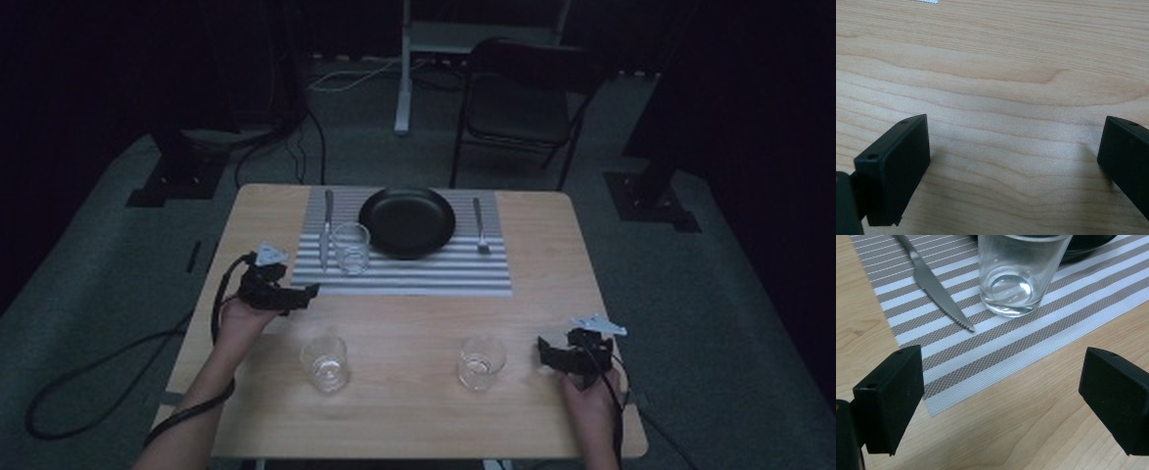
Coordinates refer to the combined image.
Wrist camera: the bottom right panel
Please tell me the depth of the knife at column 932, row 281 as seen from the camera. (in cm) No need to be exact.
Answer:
22 cm
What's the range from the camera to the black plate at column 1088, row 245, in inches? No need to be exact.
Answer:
10 in
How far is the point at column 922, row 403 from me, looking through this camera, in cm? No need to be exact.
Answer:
16 cm
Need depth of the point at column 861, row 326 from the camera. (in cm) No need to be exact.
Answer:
19 cm
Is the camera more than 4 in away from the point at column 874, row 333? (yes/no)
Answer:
yes
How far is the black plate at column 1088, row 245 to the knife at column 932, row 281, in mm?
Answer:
179 mm
